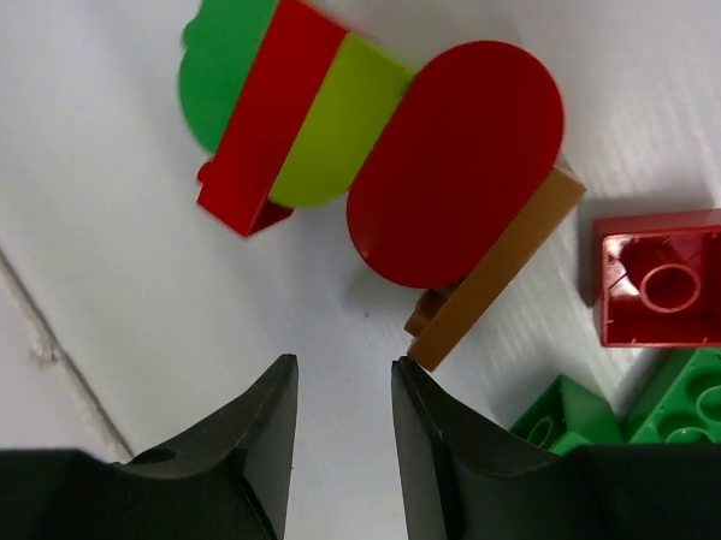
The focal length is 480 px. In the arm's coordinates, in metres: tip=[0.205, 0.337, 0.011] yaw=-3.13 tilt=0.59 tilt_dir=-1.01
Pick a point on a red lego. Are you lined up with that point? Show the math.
Red lego: pixel (663, 263)
Going straight down, the gripper lands at: (369, 328)
Error right in the image ≈ 0.082 m
Error up in the image ≈ 0.039 m
Image right, in the arm's axes = (cos(yaw), sin(yaw)) = (cos(-3.13), sin(-3.13)) = (-1.000, -0.012)
Image up, in the arm's axes = (-sin(yaw), cos(yaw)) = (0.012, -1.000)
Move = error right × image right + error up × image up = 0.082 × (-1.000, -0.012) + 0.039 × (0.012, -1.000) = (-0.082, -0.040) m
Goal = tip + move = (0.205, 0.337) + (-0.082, -0.040) = (0.123, 0.297) m
Distance to move = √((-0.082)² + (-0.040)²) = 0.091 m
Lined up (within 0.02 m)? 0.091 ≥ 0.02, so no
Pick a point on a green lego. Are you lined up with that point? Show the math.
Green lego: pixel (567, 417)
Going straight down, the gripper lands at: (369, 328)
Error right in the image ≈ 0.067 m
Error up in the image ≈ -0.010 m
Image right, in the arm's axes = (cos(yaw), sin(yaw)) = (cos(-3.13), sin(-3.13)) = (-1.000, -0.012)
Image up, in the arm's axes = (-sin(yaw), cos(yaw)) = (0.012, -1.000)
Move = error right × image right + error up × image up = 0.067 × (-1.000, -0.012) + (-0.010) × (0.012, -1.000) = (-0.067, 0.009) m
Goal = tip + move = (0.205, 0.337) + (-0.067, 0.009) = (0.138, 0.346) m
Distance to move = √((-0.067)² + 0.009²) = 0.068 m
Lined up (within 0.02 m)? 0.068 ≥ 0.02, so no
